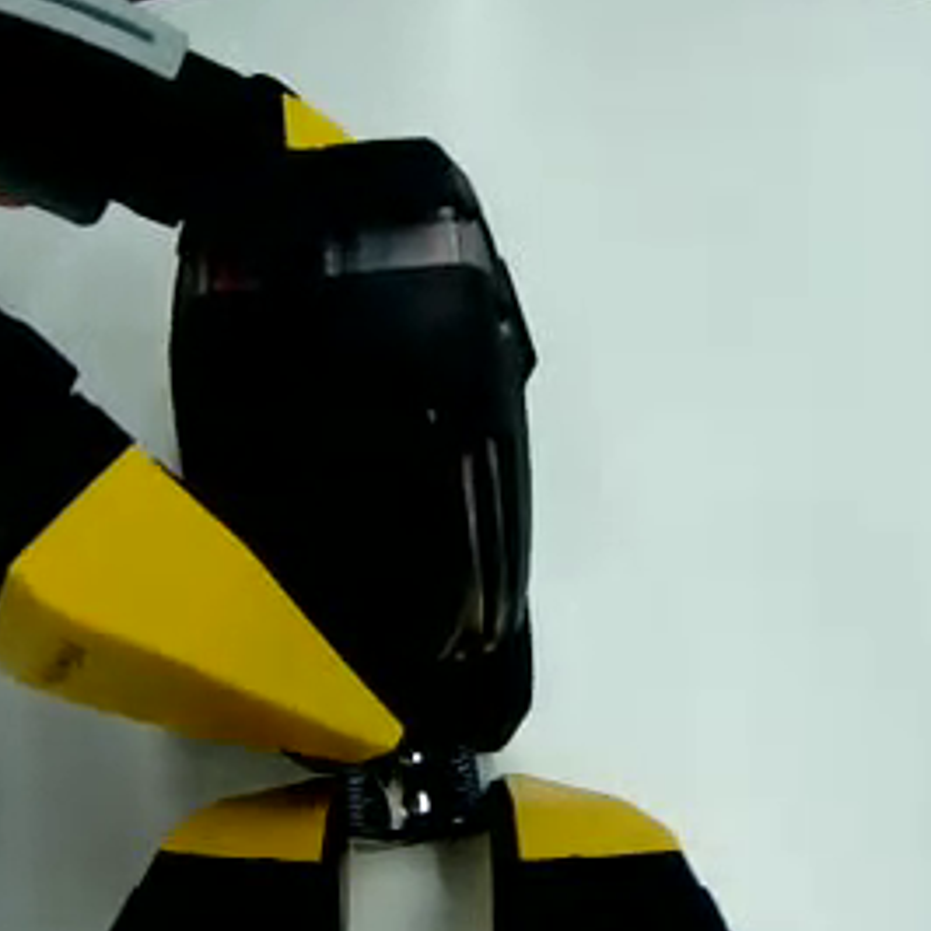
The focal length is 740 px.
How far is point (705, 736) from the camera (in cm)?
12.6
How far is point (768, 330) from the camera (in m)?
0.19
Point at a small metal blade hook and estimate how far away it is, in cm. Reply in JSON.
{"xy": [414, 789], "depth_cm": 11.2}
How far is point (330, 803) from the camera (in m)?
0.10
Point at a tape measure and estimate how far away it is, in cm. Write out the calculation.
Pixel: (348, 449)
Edges: (180, 446), (530, 446)
Apparent size = 530 - 180 = 350 px
True size: about 4.3 cm
Distance = focal length * true size / apparent size = 740 * 4.3 / 350 = 9.1 cm
